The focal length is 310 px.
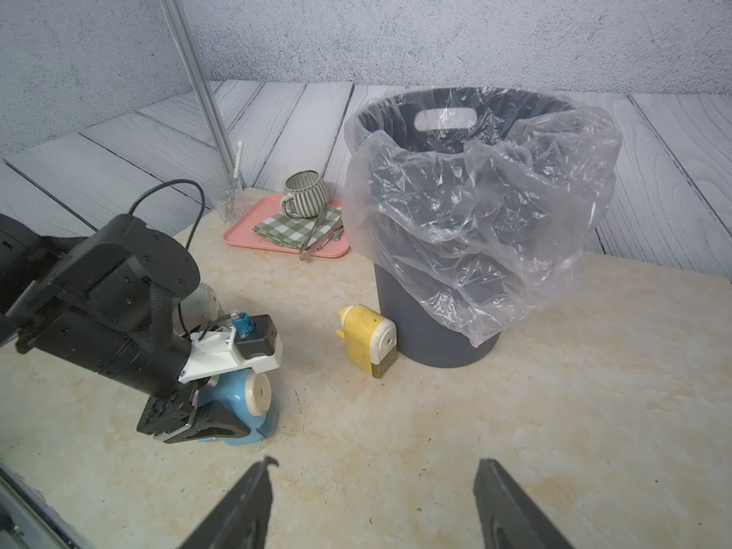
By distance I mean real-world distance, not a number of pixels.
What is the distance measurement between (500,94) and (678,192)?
0.372m

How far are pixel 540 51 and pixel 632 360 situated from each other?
17.81 inches

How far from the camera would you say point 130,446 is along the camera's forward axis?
37.8cm

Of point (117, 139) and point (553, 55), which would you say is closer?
point (553, 55)

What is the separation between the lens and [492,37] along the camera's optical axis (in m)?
0.505

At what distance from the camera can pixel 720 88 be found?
418 millimetres

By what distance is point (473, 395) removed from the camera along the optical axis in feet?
1.271

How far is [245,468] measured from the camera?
0.350 metres

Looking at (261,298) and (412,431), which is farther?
(261,298)

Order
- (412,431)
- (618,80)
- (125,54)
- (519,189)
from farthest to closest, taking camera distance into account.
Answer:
(125,54), (618,80), (412,431), (519,189)

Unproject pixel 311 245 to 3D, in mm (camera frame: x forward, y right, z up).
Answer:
(632, -108, 52)

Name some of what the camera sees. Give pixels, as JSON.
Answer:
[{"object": "clear plastic liner", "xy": [491, 199]}]

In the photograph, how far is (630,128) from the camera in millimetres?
482

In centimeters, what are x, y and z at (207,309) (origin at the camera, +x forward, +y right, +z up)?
(45.6, -22.9, -4.9)

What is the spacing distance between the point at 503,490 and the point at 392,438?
31.6 cm

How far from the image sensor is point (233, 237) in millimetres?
693

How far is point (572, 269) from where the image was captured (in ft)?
0.851

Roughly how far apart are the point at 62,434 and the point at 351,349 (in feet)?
1.249
